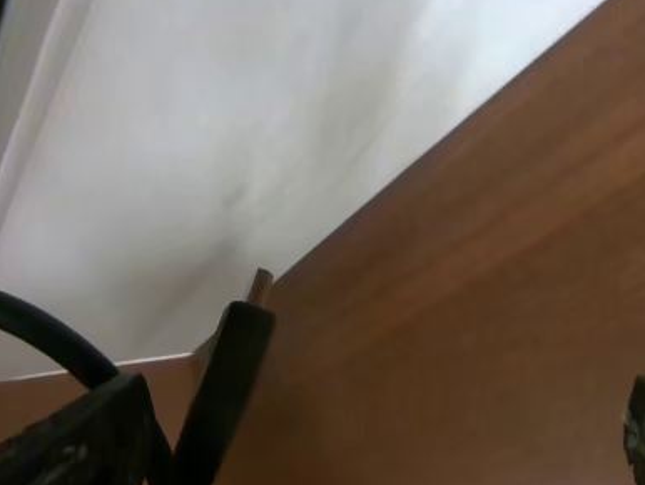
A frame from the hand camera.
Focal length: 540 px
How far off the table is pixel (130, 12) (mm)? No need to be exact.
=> 341 mm.
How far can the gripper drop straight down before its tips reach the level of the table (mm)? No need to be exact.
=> 380 mm.
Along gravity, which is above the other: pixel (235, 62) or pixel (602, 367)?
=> Pixel (235, 62).
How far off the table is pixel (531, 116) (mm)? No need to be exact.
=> 0 mm.
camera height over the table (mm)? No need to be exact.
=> 449 mm.
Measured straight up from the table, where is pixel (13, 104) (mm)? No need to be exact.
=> 378 mm.
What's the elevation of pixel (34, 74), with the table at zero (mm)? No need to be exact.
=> 373 mm.
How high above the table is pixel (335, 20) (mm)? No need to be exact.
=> 216 mm.
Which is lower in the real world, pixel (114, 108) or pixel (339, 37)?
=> Pixel (339, 37).
